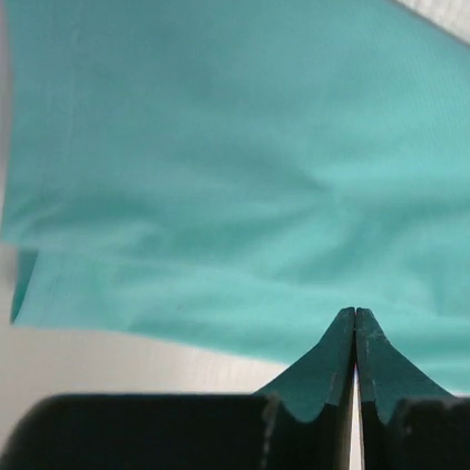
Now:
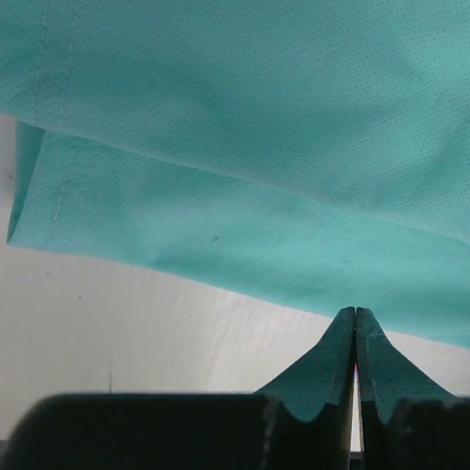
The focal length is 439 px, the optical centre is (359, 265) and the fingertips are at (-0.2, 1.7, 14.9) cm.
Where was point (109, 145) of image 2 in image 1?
[89, 252]
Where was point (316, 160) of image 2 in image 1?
[251, 253]
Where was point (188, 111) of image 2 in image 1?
[149, 230]
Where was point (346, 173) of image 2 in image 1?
[276, 259]
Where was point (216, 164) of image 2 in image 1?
[172, 261]
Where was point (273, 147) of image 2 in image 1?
[215, 247]
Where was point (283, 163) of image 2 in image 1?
[225, 256]
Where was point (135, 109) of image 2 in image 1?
[108, 231]
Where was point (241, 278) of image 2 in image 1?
[203, 336]
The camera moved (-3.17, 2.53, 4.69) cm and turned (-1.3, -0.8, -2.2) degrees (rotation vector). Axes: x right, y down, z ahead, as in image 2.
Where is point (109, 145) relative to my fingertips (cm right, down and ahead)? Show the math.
Match in image 1: (89, 252)
Lens distortion: small
With the camera's turn undone = (89, 252) rotated by (1.3, 0.8, 2.2) degrees = (98, 232)
Disparity in y = 232 - 145 = 87 px
Pixels from centre = 232 - 265 = -33 px
Depth = (focal length * move down - pixels from centre * move ahead) / disparity = (439 * 2.53 - (-33) * 4.69) / 87 = (1110.67 - (-154.77)) / 87 = 1265.44 / 87 = 14.5 cm
Right of the camera = (x - centre x) * depth / focal length = (109 - 359) * 14.5 / 439 = -8.3 cm
Down from the camera = (y - centre y) * depth / focal length = (145 - 265) * 14.5 / 439 = -4.0 cm
From the fingertips = (right, down, depth) - fingertips = (-8.3, -4.0, 14.5) - (-0.2, 1.7, 14.9) = (-8.1, -5.7, -0.4) cm
Would the fingertips close on that exact spot? no
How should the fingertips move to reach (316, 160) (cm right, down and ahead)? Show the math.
Match in image 1: (251, 253)
Lens distortion: small
With the camera's turn undone = (251, 253) rotated by (1.3, 0.8, 2.2) degrees = (258, 239)
Disparity in y = 239 - 160 = 79 px
Pixels from centre = 239 - 265 = -26 px
Depth = (focal length * move down - pixels from centre * move ahead) / disparity = (439 * 2.53 - (-26) * 4.69) / 79 = (1110.67 - (-121.94)) / 79 = 1232.61 / 79 = 15.6 cm
Right of the camera = (x - centre x) * depth / focal length = (316 - 359) * 15.6 / 439 = -1.5 cm
Down from the camera = (y - centre y) * depth / focal length = (160 - 265) * 15.6 / 439 = -3.7 cm
From the fingertips = (right, down, depth) - fingertips = (-1.5, -3.7, 15.6) - (-0.2, 1.7, 14.9) = (-1.3, -5.4, 0.7) cm
Would the fingertips close on that exact spot? no
